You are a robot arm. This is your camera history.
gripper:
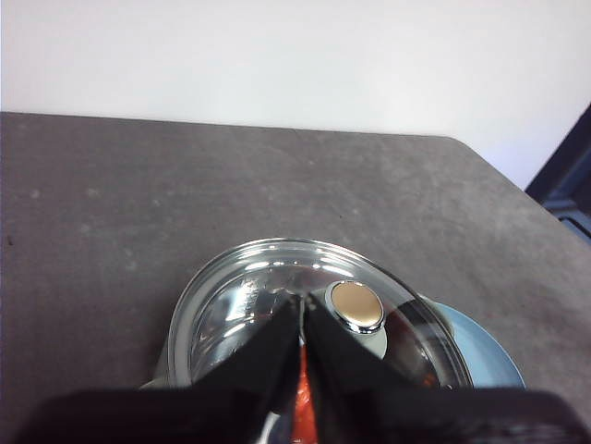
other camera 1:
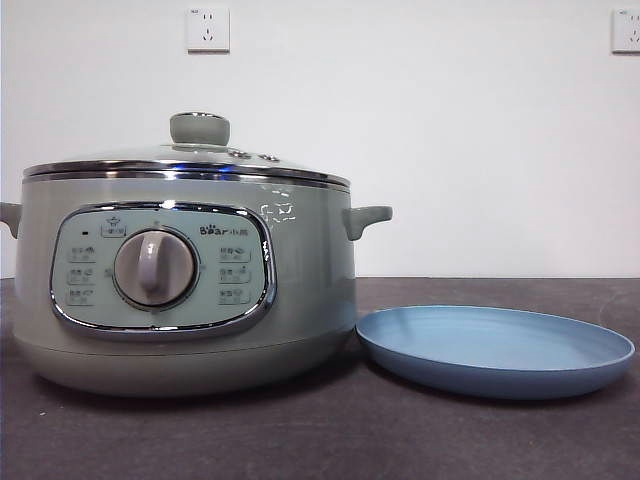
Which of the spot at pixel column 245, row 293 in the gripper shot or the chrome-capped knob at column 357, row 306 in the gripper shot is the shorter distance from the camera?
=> chrome-capped knob at column 357, row 306 in the gripper shot
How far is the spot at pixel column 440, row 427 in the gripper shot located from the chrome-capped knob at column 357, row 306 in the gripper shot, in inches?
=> 9.3
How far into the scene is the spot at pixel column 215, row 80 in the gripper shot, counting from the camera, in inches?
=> 29.5
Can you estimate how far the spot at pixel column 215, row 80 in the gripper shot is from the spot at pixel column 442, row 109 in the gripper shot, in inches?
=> 23.1
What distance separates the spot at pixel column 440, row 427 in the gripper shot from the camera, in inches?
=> 2.0
